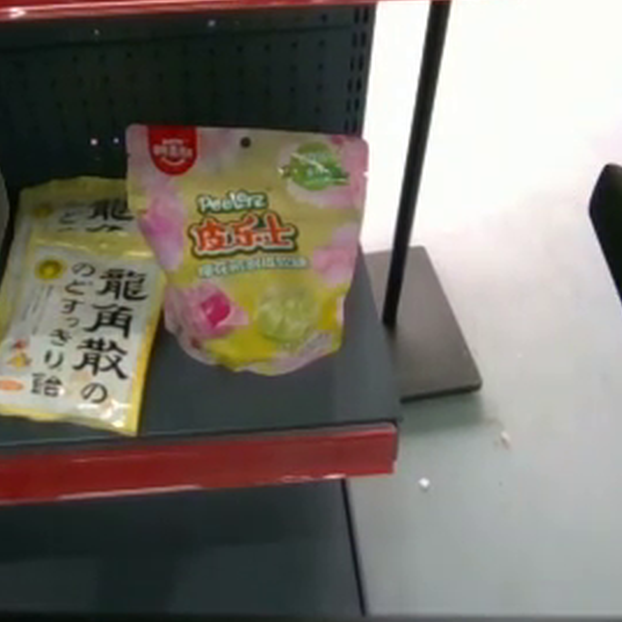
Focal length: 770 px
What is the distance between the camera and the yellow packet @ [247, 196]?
22 in
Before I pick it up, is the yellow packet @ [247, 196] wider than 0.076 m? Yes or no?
yes
